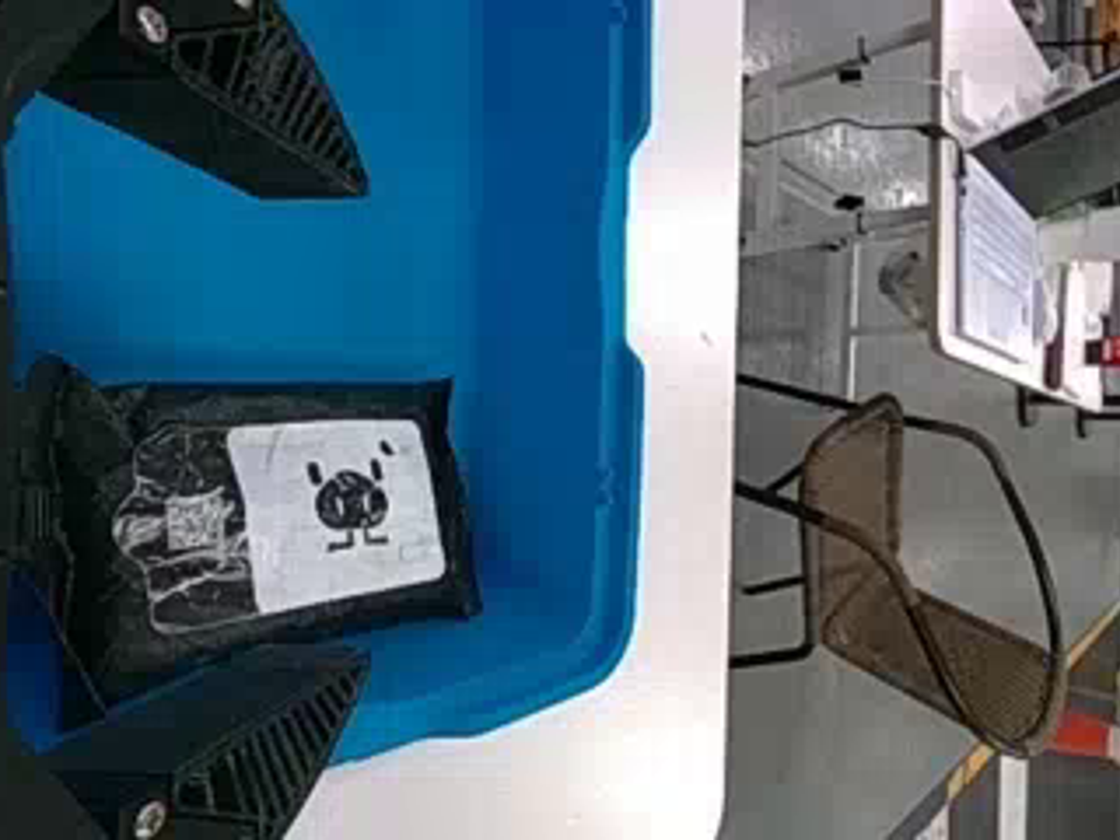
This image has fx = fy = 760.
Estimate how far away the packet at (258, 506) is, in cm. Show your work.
Real span ~ 11.6 cm
Edge pixels: (56, 535), (458, 479)
Span in pixels = sqrt((458 - 56)**2 + (535 - 479)**2) = 406 px
Depth = focal length * real span / span in pixels = 760 * 11.6 / 406 = 21.7 cm
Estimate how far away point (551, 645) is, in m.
0.27
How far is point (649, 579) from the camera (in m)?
0.42
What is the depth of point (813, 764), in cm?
224.3
